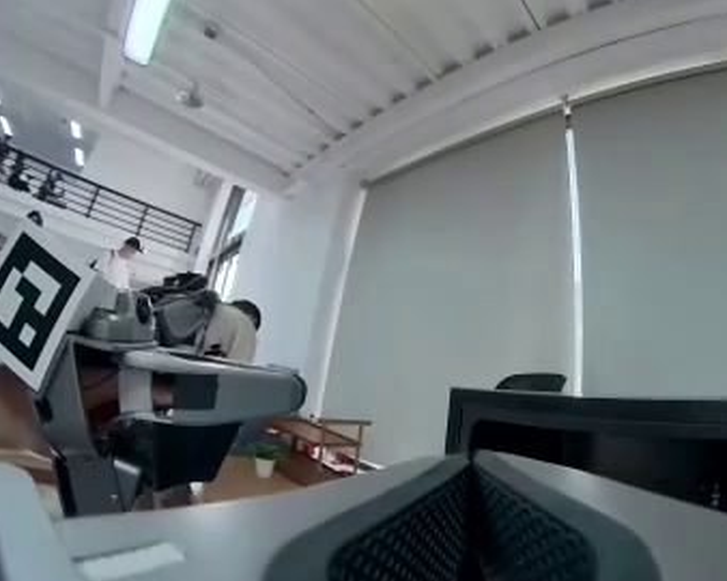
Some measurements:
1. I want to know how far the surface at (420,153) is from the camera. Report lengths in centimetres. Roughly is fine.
218 centimetres
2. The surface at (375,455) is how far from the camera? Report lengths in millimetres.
1888 millimetres
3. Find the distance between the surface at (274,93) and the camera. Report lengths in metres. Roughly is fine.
2.30 metres
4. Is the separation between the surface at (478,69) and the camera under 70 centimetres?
no
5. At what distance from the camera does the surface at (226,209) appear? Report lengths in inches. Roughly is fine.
274 inches
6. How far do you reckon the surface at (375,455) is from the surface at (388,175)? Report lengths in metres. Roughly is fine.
1.98 metres
